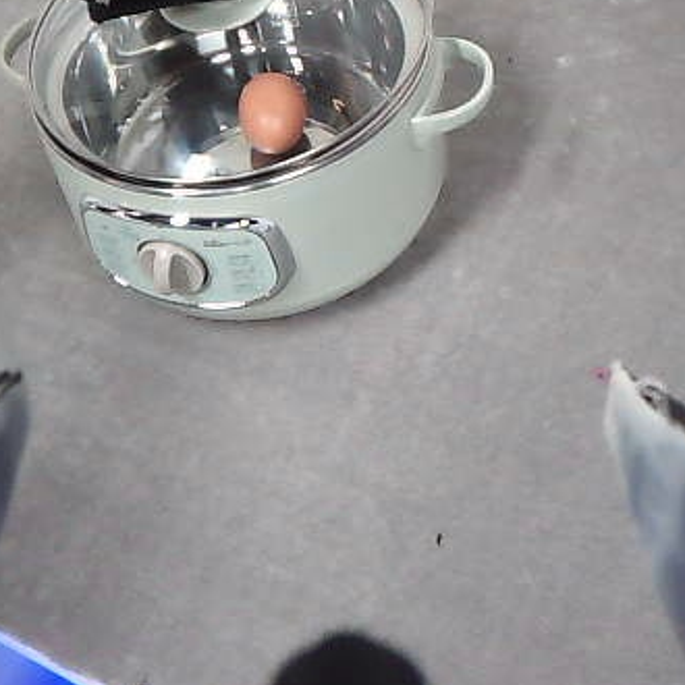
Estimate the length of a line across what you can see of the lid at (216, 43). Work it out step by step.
Real size ≈ 23.8 cm
Edge pixels: (29, 79), (430, 3)
Size in pixels = sqrt((430 - 29)^2 + (79 - 3)^2) = 408 px
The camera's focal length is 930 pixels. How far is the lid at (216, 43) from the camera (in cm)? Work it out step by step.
Depth = focal length * real size / size in pixels = 930 * 23.8 / 408 = 54.2 cm
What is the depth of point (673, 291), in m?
0.559
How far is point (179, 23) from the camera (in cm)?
51.1
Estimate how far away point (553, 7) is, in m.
0.733
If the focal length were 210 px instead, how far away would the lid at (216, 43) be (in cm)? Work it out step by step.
Depth = focal length * real size / size in pixels = 210 * 23.8 / 408 = 12.2 cm
